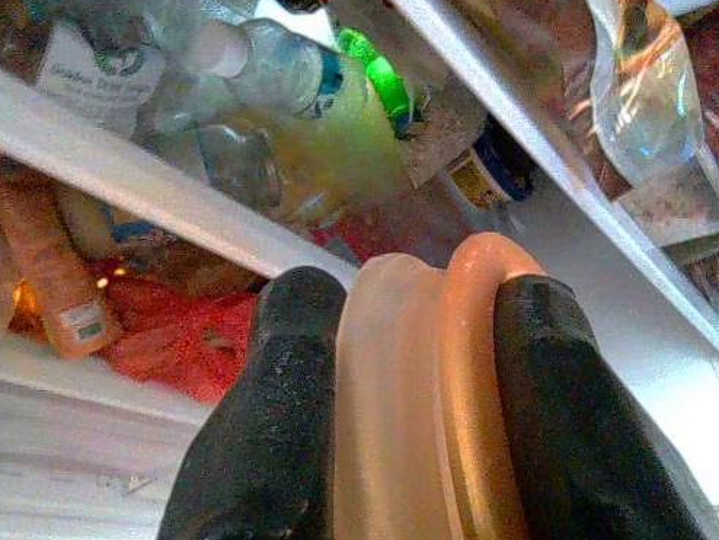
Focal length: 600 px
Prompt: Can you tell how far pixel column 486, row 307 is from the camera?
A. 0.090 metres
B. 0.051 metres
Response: A. 0.090 metres

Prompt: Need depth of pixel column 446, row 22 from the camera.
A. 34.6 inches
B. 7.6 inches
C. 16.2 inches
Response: B. 7.6 inches

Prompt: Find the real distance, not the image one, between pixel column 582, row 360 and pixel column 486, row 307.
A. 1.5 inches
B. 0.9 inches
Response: B. 0.9 inches

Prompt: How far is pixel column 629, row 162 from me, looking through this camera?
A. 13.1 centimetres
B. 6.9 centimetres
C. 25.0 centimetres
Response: C. 25.0 centimetres

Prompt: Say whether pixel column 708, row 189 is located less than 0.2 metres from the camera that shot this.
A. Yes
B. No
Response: B. No

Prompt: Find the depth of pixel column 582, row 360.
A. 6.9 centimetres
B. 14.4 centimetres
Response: A. 6.9 centimetres

